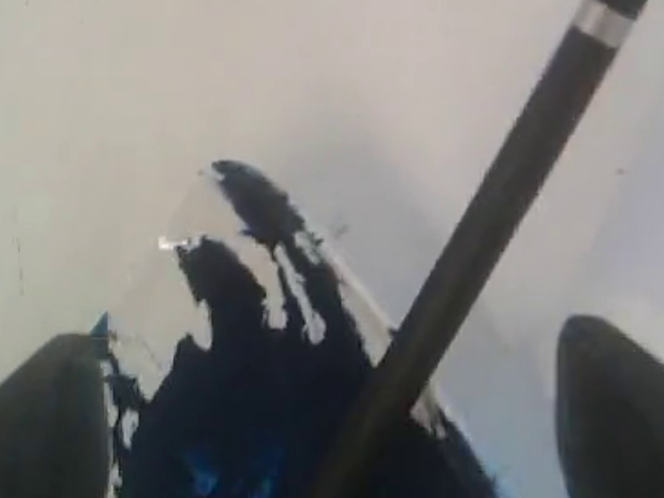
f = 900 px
<question>Is the brush near (531, 139) inside 20 cm of the manipulator's finger tips?
[A] Yes
[B] No</question>
<answer>A</answer>
